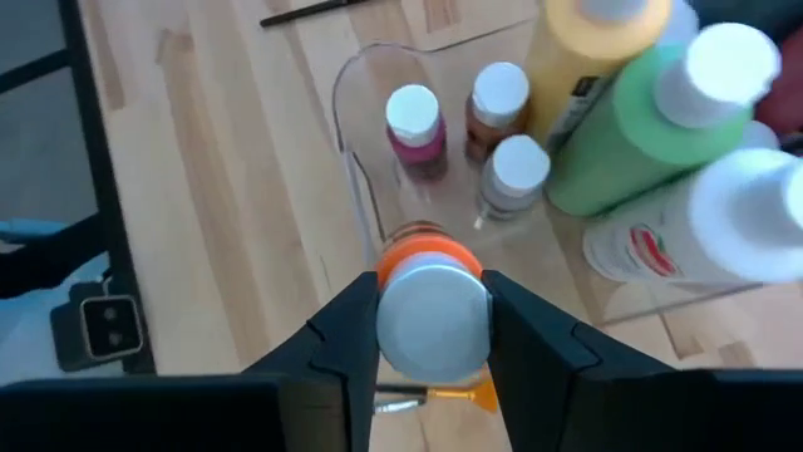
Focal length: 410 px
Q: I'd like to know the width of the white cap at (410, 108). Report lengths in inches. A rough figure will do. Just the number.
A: 1
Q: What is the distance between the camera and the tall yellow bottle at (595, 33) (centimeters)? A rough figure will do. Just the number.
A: 16
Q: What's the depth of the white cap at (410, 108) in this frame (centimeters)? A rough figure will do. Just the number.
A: 21
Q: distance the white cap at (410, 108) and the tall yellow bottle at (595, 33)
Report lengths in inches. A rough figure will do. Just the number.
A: 3
